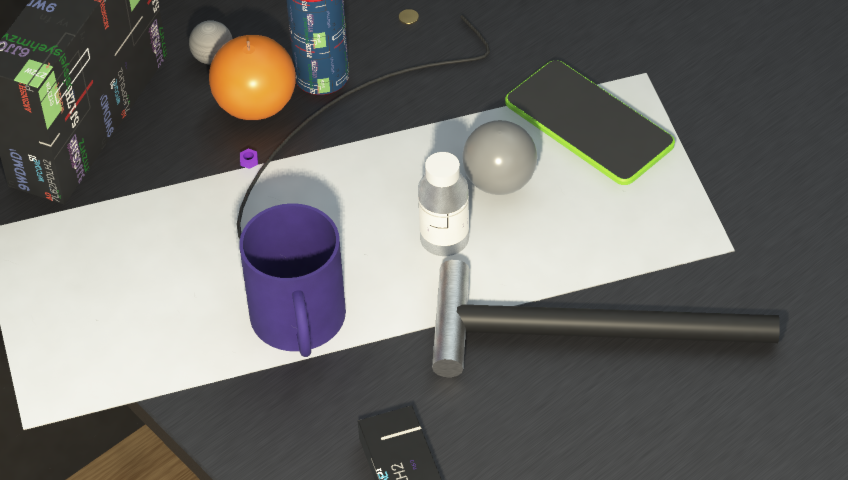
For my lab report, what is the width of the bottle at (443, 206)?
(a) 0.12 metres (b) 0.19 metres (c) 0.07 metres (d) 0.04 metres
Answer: d
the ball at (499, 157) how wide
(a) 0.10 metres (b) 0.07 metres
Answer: b
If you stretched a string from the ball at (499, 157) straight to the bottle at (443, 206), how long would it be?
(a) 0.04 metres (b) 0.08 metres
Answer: b
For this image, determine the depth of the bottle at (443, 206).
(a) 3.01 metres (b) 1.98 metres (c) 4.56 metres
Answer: b
